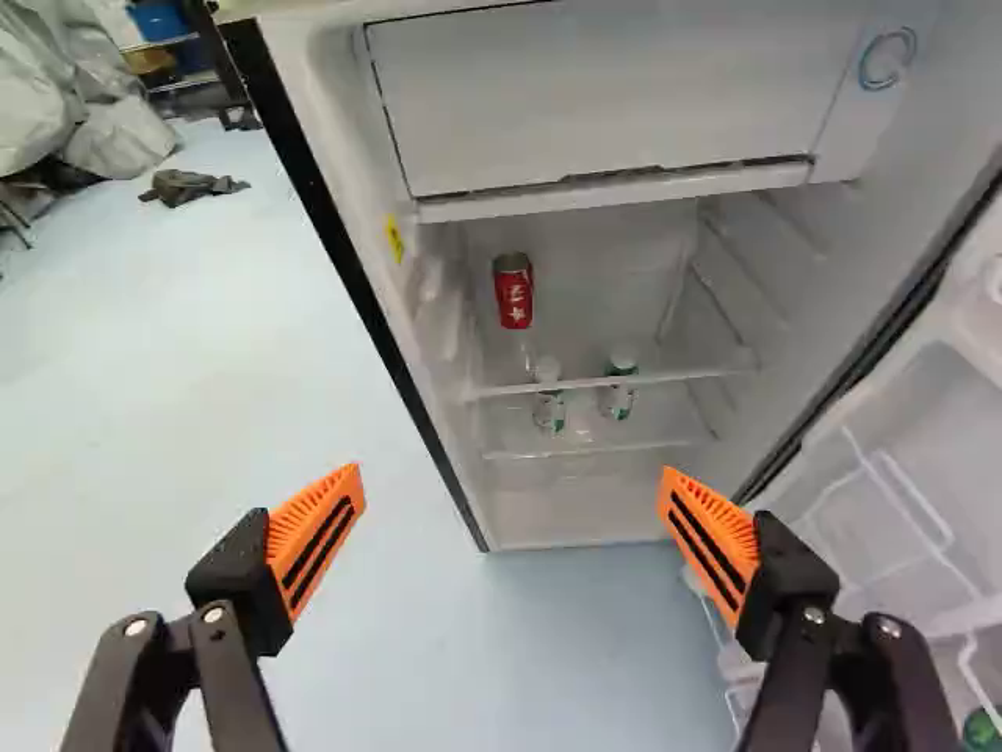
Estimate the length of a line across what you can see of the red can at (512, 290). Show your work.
Real size ~ 11.1 cm
Edge pixels: (512, 253), (512, 329)
Apparent size = 329 - 253 = 76 px
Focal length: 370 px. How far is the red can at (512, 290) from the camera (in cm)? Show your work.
Depth = focal length * real size / apparent size = 370 * 11.1 / 76 = 54.0 cm
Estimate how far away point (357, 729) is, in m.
0.573
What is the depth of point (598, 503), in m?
0.775
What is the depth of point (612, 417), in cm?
65.4
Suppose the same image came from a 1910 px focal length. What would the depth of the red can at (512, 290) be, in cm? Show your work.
Depth = focal length * real size / apparent size = 1910 * 11.1 / 76 = 279.0 cm
